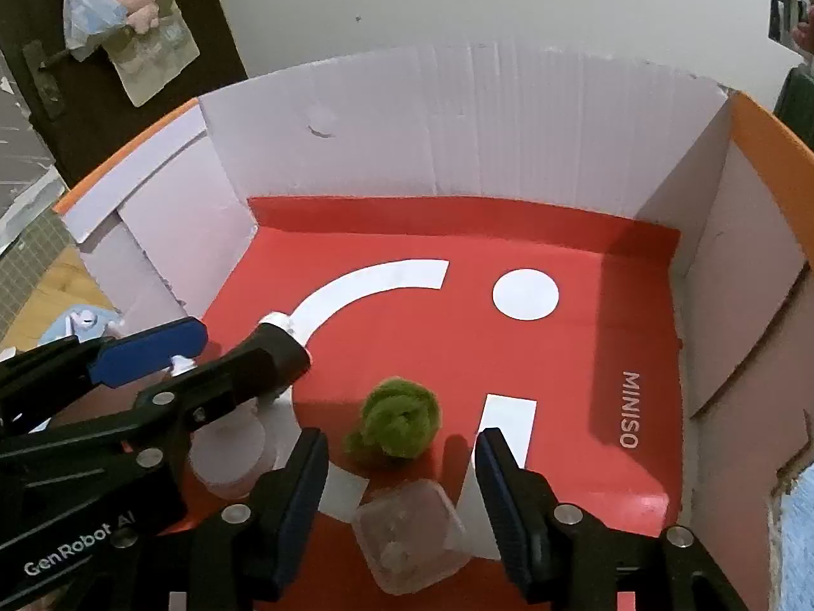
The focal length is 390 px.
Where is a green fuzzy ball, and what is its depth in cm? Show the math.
Pixel: (396, 419)
Endpoints: (360, 410), (431, 443)
Span in the image = √((431 − 360)² + (443 − 410)²) = 78 px
Physical span ≈ 2.7 cm
Depth = focal length × physical span ÷ span in the image = 390 × 2.7 ÷ 78 = 13.5 cm
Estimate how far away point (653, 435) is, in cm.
12.7
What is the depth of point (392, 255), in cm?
21.6
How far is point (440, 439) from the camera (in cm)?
15.0
